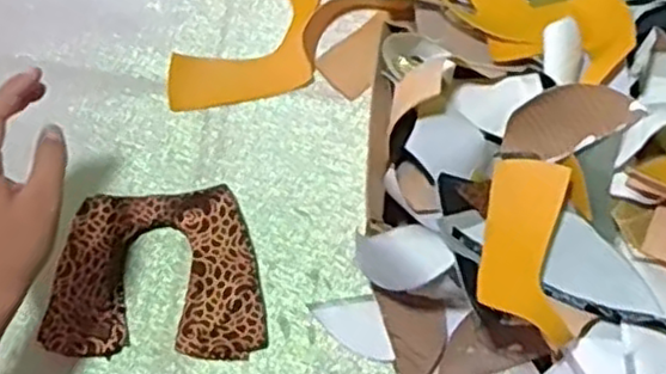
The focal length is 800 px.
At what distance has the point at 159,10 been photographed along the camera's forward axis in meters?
0.709

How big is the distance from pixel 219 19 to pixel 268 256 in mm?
218

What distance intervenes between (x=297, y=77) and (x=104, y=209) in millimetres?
196

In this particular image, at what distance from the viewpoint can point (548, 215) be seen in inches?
20.71

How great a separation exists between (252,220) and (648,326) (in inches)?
12.43

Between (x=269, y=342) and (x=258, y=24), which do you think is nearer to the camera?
(x=269, y=342)

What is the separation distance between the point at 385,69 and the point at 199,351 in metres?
0.259

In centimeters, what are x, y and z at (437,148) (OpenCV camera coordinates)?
(7.1, -2.6, 54.5)

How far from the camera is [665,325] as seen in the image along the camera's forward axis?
496mm

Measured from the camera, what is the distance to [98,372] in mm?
631

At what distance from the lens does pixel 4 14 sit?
698 mm

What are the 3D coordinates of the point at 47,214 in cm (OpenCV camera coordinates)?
(-17.1, 1.6, 47.8)

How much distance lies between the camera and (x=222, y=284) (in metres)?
0.631

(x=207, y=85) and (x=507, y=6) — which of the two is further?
(x=207, y=85)

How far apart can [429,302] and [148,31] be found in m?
0.338

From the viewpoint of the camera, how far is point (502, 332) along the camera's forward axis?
25.30 inches

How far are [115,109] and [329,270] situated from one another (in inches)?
9.05

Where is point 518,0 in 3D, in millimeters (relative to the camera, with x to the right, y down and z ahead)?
(145, -147, 624)

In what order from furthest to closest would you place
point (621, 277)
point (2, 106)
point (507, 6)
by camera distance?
1. point (507, 6)
2. point (621, 277)
3. point (2, 106)

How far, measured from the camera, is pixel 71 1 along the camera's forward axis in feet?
2.303

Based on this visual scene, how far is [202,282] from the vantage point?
633 millimetres

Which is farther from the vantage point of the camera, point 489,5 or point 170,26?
point 170,26

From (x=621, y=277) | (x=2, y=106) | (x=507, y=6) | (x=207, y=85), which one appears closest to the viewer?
(x=2, y=106)
